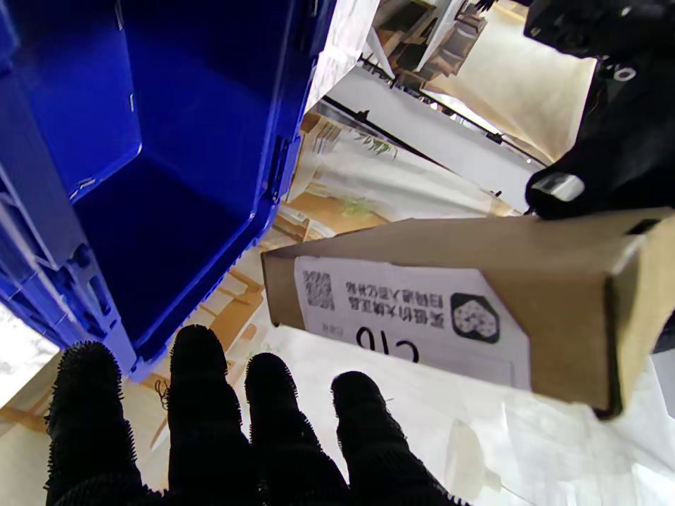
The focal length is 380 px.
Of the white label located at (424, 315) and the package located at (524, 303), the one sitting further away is the white label.
